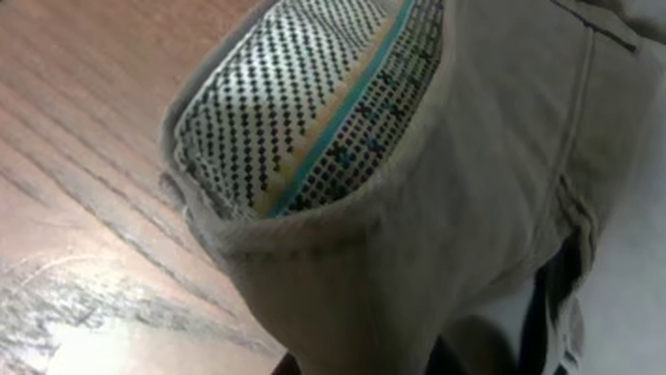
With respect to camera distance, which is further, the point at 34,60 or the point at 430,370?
the point at 34,60

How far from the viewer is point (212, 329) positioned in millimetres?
204

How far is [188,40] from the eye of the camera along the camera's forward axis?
19.5cm

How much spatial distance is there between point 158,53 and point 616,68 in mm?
157

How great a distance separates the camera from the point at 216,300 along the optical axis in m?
0.204

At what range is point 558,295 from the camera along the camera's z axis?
21.1 cm

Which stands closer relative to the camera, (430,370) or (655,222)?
(430,370)

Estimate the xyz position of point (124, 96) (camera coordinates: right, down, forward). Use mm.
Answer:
(-65, -29, 194)

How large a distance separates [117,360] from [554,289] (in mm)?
146

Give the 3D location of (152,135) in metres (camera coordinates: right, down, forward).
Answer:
(-0.057, -0.017, 0.196)

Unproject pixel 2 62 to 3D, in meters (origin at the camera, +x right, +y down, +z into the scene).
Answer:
(-0.100, -0.038, 0.189)

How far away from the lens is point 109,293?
0.199 metres

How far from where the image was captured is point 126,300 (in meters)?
0.200

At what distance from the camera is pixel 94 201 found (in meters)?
0.196

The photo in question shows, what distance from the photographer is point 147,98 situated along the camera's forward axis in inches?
7.67

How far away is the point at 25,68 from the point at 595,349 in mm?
215

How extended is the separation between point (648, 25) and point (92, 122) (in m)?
0.198

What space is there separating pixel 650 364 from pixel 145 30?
215 millimetres

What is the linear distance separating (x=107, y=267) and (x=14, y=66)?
0.223 ft

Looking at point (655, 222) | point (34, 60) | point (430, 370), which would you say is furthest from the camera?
point (655, 222)

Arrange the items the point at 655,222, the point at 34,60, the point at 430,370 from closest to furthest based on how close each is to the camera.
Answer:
the point at 430,370 < the point at 34,60 < the point at 655,222

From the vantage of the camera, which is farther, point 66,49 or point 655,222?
point 655,222

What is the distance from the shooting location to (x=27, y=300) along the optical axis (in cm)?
19.6
